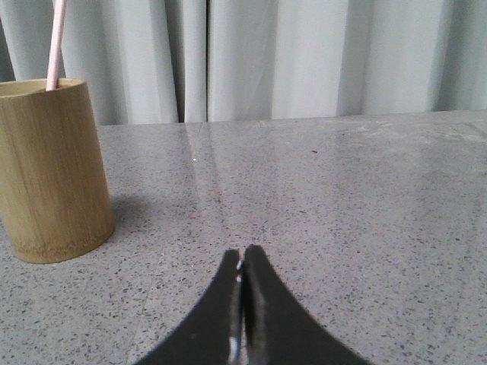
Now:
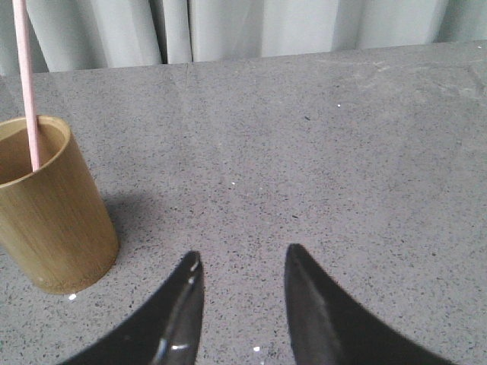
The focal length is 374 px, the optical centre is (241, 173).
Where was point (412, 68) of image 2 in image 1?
[415, 124]
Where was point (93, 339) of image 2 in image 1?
[69, 299]
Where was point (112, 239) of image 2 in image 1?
[107, 213]
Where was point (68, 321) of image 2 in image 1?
[43, 283]
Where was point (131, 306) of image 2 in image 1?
[117, 273]
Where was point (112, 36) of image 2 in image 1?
[136, 96]
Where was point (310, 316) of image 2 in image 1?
on the gripper
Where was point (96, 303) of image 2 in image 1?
[78, 271]
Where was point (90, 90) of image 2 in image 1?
[109, 135]
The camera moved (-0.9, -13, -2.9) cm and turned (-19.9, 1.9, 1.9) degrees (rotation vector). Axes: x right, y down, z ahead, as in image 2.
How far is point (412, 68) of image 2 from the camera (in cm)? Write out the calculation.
In image 1: (415, 124)
Lens distortion: small
With the camera's turn undone = (415, 124) rotated by (19.9, -1.9, -1.9) degrees = (415, -25)
Disparity in y = -25 − 68 = -93 px
Pixels from centre = -25 − 173 = -198 px
Depth = (focal length × move down − pixels from centre × move ahead) / disparity = (374 × (-13) − (-198) × (-2.9)) / (-93) = (-4862 − 574.2) / (-93) = -5436.2 / (-93) = 58.5 cm
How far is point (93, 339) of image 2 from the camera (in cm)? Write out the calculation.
In image 1: (69, 299)
Lens distortion: small
With the camera's turn undone = (69, 299) rotated by (19.9, -1.9, -1.9) degrees = (66, 171)
Disparity in y = 171 − 339 = -168 px
Pixels from centre = 171 − 173 = -2 px
Depth = (focal length × move down − pixels from centre × move ahead) / disparity = (374 × (-13) − (-2) × (-2.9)) / (-168) = (-4862 − 5.8) / (-168) = -4867.8 / (-168) = 29.0 cm
